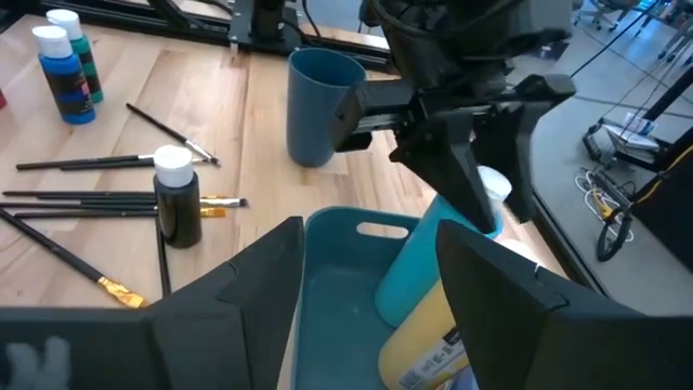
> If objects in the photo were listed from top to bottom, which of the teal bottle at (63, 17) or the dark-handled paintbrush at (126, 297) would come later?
The dark-handled paintbrush
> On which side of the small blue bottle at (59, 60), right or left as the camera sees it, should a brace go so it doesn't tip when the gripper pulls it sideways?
Right
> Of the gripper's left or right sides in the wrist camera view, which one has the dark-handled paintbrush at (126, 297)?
Left
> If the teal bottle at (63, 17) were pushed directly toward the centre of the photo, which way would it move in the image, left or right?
Right
